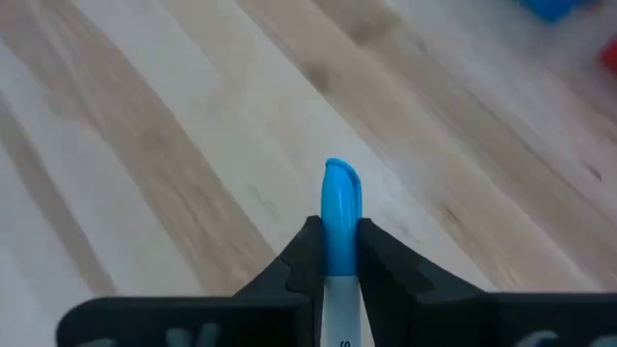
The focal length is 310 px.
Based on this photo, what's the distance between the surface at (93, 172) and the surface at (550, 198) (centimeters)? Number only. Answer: 28.6
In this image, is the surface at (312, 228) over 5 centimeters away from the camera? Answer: yes
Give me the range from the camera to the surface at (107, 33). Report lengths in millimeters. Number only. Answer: 229
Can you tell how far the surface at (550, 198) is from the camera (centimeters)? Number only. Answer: 18.3
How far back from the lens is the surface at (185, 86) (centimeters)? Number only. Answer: 21.5
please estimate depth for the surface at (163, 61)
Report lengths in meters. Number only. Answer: 0.221
